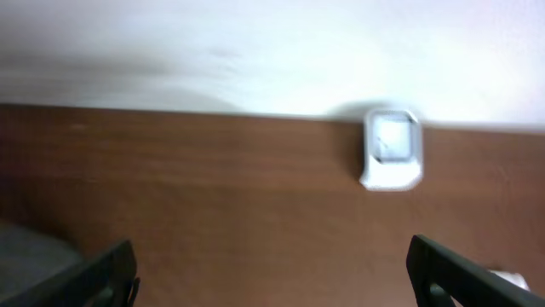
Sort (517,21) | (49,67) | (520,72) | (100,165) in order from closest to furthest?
(517,21)
(520,72)
(49,67)
(100,165)

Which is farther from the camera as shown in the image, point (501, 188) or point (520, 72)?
point (501, 188)

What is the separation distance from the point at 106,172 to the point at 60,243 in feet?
0.455

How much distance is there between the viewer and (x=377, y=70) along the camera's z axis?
0.433m

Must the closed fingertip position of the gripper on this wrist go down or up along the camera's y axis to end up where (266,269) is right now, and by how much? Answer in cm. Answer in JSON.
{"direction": "down", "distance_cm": 16.0}

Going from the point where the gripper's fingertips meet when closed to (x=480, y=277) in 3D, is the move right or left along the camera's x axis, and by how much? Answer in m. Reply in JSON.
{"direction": "right", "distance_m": 0.050}

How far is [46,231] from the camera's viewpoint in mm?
474

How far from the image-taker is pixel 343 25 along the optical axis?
0.357m

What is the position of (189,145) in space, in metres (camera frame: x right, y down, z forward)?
(-0.165, -0.017, 0.546)

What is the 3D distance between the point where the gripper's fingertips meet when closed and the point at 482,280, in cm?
5.9

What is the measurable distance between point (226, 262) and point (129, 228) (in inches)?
7.18

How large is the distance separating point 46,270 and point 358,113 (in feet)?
1.940

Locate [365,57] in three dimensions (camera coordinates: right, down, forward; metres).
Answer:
(0.137, -0.143, 0.409)

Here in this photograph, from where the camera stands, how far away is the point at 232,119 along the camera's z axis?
1.872 ft

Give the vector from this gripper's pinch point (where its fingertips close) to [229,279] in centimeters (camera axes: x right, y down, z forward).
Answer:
(-7.1, 17.2, 35.8)

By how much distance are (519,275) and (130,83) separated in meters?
0.751

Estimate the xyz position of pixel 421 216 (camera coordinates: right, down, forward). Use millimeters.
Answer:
(270, 113, 502)

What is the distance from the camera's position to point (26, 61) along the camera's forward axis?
1.485 feet

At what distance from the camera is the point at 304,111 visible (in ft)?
1.811

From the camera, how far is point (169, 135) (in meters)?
0.554

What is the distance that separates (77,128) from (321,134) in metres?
0.495

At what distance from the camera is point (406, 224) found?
19.49 inches

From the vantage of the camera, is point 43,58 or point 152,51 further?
point 43,58

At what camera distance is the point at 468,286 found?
0.220ft

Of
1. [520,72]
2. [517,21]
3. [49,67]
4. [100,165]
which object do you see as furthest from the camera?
[100,165]

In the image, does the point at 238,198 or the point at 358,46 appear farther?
the point at 238,198

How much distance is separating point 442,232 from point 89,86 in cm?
69.6
